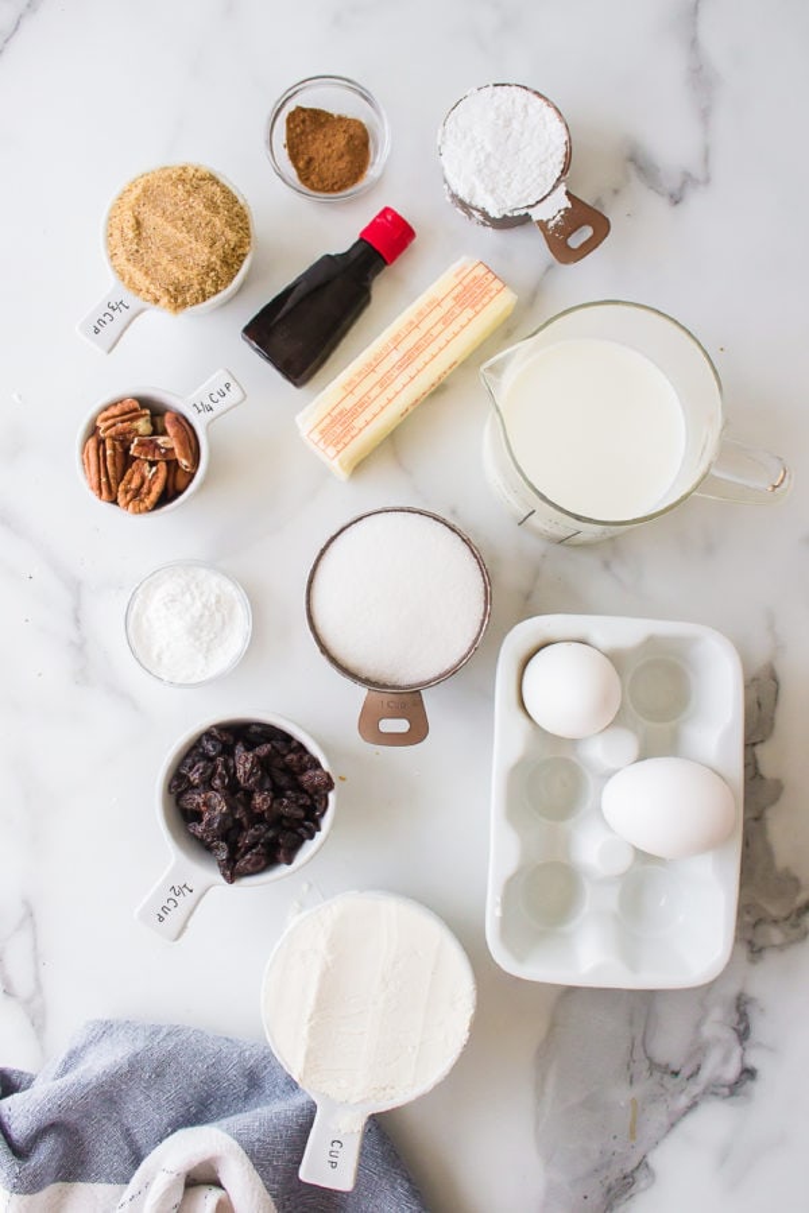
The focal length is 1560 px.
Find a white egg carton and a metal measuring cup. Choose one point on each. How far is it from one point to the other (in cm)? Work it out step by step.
White egg carton: at (569, 833), depth: about 73.8 cm
Metal measuring cup: at (401, 694), depth: about 73.4 cm
Offset across the image: about 10.3 cm
Depth offset = 73.8 - 73.4 = 0.4 cm
Distance = sqrt(offset across the image^2 + depth offset^2) = sqrt(10.3^2 + 0.4^2) = 10.3 cm
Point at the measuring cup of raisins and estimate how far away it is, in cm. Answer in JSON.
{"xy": [236, 812], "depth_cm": 71.9}
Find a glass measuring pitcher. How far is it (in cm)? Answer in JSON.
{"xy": [612, 425], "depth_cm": 71.1}
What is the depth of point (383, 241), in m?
0.748
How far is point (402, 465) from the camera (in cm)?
77.2
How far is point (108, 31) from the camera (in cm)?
77.7
